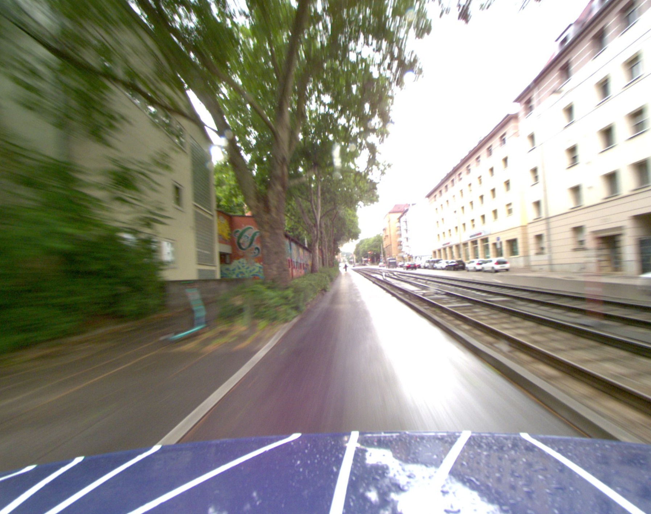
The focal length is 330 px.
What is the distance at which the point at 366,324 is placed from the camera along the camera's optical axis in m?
8.98

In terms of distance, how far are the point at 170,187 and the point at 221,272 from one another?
1123 centimetres

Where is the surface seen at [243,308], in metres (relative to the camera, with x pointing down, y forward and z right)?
(1.33, 8.70, -2.10)

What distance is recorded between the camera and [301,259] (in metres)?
45.3

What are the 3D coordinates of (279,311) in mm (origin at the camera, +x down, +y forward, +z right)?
(1465, 8944, -1214)

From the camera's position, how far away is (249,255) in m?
25.6

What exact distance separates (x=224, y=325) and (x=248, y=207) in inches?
158

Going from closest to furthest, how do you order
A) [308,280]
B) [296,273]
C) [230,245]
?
[308,280] → [230,245] → [296,273]

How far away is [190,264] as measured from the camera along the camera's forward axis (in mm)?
16993

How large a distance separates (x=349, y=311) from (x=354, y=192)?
2663cm

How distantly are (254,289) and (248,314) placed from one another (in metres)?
2.35

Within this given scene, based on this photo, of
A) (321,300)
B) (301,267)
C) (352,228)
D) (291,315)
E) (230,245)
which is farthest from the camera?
(352,228)

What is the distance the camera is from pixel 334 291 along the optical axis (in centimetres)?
2008

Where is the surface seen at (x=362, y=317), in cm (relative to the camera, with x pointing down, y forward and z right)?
(187, 1006, 112)

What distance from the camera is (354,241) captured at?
253 feet

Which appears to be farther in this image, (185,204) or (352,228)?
(352,228)

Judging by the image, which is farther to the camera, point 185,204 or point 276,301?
point 185,204

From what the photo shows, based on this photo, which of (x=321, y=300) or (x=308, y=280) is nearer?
(x=321, y=300)

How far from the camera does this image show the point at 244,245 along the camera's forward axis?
25627 millimetres

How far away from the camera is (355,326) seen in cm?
891

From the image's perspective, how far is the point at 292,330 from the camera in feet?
27.7

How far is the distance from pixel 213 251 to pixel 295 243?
764 inches

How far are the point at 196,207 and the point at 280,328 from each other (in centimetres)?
1279
